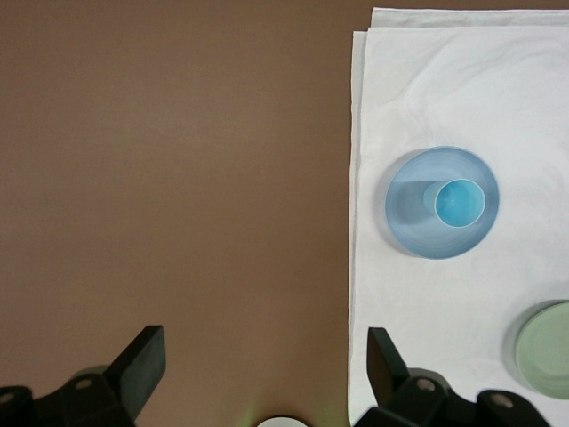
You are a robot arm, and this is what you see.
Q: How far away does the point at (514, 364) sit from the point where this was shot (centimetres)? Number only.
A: 66.3
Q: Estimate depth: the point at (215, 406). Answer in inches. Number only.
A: 28.0
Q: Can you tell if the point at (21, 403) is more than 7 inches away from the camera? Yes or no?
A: No
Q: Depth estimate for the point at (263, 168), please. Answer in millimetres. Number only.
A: 620
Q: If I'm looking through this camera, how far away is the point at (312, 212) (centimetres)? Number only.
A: 63.0
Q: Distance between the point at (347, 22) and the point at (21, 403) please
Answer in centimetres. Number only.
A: 62.8
